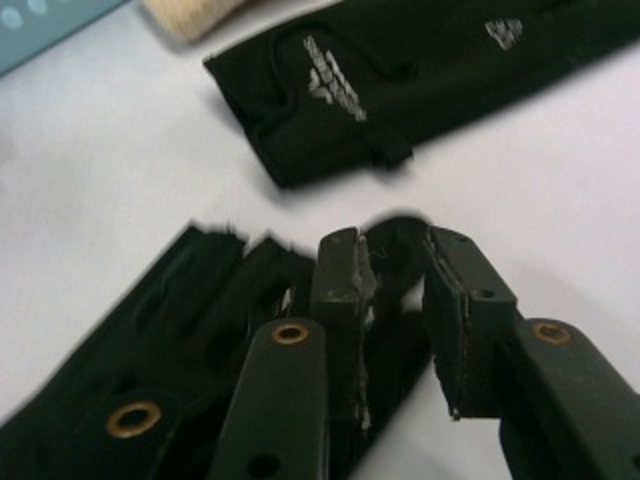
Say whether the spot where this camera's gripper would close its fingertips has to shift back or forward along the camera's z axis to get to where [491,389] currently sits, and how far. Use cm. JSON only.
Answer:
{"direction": "back", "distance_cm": 3.7}

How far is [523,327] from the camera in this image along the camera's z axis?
69mm

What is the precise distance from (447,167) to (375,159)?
0.029 meters

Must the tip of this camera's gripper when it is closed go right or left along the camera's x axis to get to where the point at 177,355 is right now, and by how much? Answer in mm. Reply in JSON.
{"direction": "left", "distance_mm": 56}

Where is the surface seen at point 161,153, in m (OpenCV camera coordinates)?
(-0.072, -0.040, 0.204)

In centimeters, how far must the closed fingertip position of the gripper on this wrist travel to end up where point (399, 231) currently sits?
4.2

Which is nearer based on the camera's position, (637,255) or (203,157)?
(637,255)

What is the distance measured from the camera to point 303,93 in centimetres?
17.7

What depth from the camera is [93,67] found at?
0.247m

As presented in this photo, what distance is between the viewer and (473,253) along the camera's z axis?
0.089 meters

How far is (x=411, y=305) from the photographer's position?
0.430 feet

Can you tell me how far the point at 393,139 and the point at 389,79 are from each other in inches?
1.14

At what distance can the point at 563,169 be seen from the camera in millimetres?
161

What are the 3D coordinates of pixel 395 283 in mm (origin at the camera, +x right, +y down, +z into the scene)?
(24, 14, 136)

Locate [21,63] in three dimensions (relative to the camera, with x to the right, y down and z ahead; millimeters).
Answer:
(-166, -99, 255)

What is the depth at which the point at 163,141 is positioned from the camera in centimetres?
20.7

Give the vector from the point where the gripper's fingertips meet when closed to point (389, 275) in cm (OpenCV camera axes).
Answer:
(0.4, 0.5, 2.7)

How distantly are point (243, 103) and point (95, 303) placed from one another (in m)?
0.097

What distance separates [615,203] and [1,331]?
232 mm

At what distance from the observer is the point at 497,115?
181mm

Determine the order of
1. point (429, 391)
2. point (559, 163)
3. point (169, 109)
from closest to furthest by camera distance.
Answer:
point (429, 391), point (559, 163), point (169, 109)

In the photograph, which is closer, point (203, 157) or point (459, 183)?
point (459, 183)

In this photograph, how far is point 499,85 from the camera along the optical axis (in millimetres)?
175

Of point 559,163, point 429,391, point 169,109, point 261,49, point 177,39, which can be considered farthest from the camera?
point 177,39

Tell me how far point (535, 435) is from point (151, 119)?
21.1cm

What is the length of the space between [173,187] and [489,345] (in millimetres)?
156

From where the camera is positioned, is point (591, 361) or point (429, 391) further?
point (429, 391)
